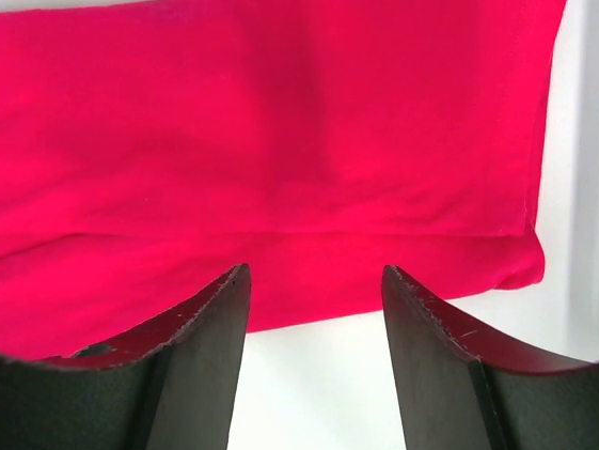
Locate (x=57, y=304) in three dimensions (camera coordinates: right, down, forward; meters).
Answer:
(-0.164, 0.053, 0.288)

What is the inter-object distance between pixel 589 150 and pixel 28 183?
1.112 feet

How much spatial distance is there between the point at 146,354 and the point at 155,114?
19.7 cm

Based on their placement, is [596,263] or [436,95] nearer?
[436,95]

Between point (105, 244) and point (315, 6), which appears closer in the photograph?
point (315, 6)

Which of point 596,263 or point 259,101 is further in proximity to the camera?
point 596,263

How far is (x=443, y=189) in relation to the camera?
0.243 metres

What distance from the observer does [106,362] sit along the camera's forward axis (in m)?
0.065

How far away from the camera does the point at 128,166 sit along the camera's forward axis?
25.1 centimetres

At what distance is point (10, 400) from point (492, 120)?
248mm

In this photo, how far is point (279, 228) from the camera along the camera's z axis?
0.844ft

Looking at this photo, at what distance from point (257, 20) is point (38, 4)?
0.121m

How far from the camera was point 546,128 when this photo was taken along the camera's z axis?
0.237 metres

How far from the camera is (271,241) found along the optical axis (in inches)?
10.25

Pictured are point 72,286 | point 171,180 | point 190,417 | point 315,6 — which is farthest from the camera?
point 72,286

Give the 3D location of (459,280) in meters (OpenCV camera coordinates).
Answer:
(0.102, 0.036, 0.262)

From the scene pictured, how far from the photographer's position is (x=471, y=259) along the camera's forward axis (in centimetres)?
25.5

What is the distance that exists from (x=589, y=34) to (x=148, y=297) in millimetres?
308

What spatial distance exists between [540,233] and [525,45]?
0.379 ft

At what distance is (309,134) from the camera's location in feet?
0.779

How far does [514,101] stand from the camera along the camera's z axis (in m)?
0.229

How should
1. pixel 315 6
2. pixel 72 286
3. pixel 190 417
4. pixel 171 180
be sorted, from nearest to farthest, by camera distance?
pixel 190 417 < pixel 315 6 < pixel 171 180 < pixel 72 286

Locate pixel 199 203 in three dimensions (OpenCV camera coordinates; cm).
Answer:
(-6.0, -1.3, 25.5)
